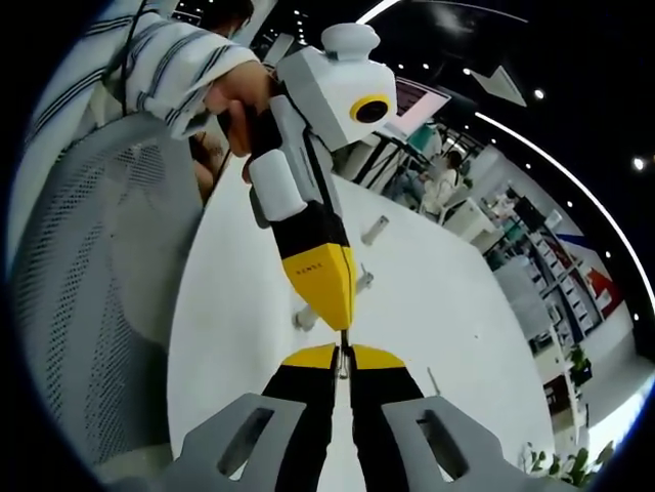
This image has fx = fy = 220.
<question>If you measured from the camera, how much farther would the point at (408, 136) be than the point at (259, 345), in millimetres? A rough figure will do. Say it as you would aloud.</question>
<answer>Four hundred eleven millimetres.</answer>
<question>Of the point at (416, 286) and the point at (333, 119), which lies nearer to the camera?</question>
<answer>The point at (333, 119).</answer>
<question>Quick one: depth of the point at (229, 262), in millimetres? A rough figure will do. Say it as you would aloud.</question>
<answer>Two hundred forty-five millimetres.</answer>
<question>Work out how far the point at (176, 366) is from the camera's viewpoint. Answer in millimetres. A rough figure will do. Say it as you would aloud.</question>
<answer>One hundred thirty-six millimetres.</answer>
